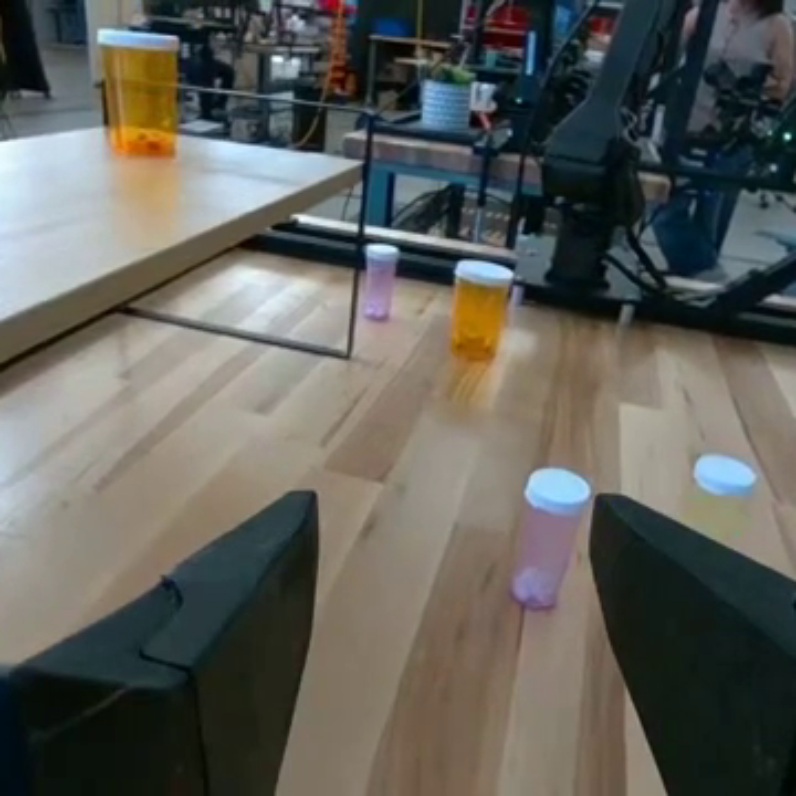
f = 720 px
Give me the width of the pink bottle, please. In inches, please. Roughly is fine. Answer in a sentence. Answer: The pink bottle measures 1in across.
